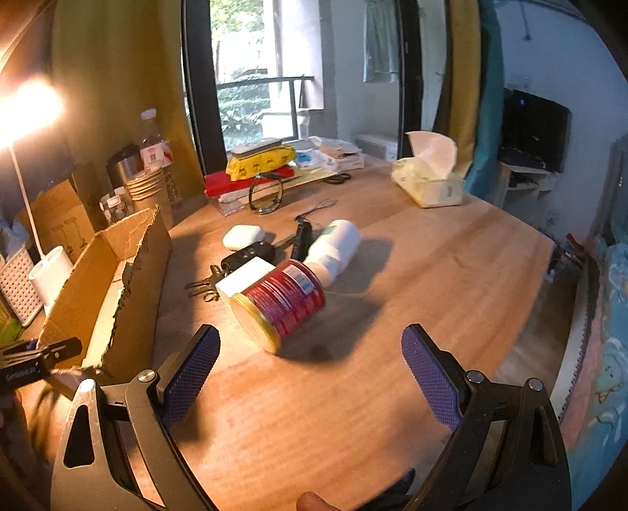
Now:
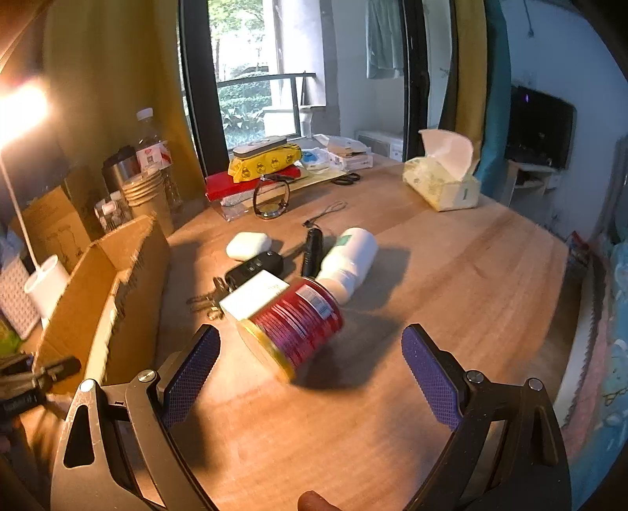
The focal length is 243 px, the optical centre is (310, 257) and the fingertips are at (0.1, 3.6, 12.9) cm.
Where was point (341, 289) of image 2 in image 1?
[325, 272]
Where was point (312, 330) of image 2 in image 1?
[296, 304]
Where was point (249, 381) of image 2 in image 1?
[239, 354]
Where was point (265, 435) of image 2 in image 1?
[252, 403]
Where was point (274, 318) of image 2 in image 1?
[262, 292]
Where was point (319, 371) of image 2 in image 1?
[303, 344]
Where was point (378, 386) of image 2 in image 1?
[358, 360]
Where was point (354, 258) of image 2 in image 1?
[337, 245]
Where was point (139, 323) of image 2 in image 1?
[140, 306]
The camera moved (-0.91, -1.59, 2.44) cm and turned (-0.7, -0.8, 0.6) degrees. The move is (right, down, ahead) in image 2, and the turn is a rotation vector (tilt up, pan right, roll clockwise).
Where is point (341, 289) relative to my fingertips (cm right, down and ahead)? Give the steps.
Match in image 1: (325, 272)
Lens distortion: small
With the camera's turn undone = (325, 272) rotated by (0.7, 0.8, -0.6) degrees = (329, 269)
Disparity in y = 269 - 289 = -20 px
Pixels from centre = 269 - 257 = 12 px
Depth = (focal length · move down - pixels from centre · move ahead) / disparity = (243 · (-1.59) - 12 · 2.44) / (-20) = (-386.37 - 29.28) / (-20) = -415.65 / (-20) = 20.8 cm
Right of the camera = (x - centre x) · depth / focal length = (341 - 310) · 20.8 / 243 = 2.7 cm
Down from the camera = (y - centre y) · depth / focal length = (289 - 257) · 20.8 / 243 = 2.7 cm
From the fingertips = (right, down, depth) - fingertips = (2.7, 2.7, 20.8) - (0.1, 3.6, 12.9) = (2.6, -0.9, 7.9) cm
Between the fingers? no
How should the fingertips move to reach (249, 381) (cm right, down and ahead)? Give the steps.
Match in image 1: (239, 354)
Lens distortion: too large to triangulate
Estimated depth ≈ 17.2 cm
Right of the camera ≈ -4.9 cm
Down from the camera ≈ 9.9 cm
From the fingertips = (right, down, depth) - fingertips = (-4.9, 9.9, 17.2) - (0.1, 3.6, 12.9) = (-5.0, 6.3, 4.3) cm
Between the fingers? no
